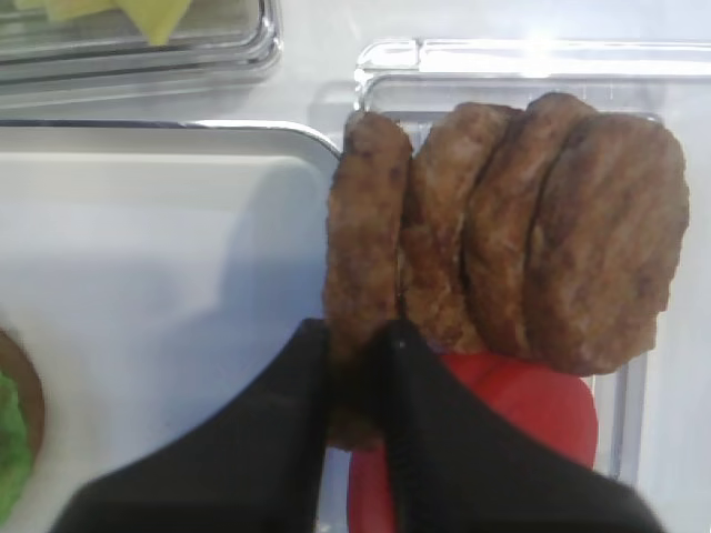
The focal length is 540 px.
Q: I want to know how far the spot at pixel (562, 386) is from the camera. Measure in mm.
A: 203 mm
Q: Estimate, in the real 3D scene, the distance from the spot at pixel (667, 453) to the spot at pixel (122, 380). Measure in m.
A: 0.237 m
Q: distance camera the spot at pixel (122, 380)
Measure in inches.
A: 8.9 in
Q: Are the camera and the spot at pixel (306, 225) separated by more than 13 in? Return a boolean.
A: false
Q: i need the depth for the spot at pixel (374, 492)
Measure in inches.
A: 7.0 in
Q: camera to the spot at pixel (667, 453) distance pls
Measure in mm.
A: 241 mm
